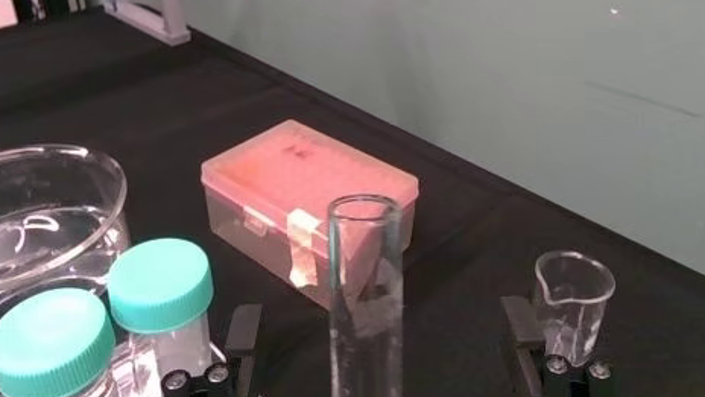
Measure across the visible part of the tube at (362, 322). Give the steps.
True size ≈ 1.8 cm
Edges: (328, 322), (401, 322)
Size in pixels = 401 - 328 = 73 px
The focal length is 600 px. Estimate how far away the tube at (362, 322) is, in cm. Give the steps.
Depth = focal length * true size / size in pixels = 600 * 1.8 / 73 = 14.8 cm
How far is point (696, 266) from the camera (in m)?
0.678
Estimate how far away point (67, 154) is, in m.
0.274
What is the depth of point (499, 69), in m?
0.778
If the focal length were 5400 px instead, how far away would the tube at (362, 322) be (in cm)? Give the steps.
Depth = focal length * true size / size in pixels = 5400 * 1.8 / 73 = 133.2 cm
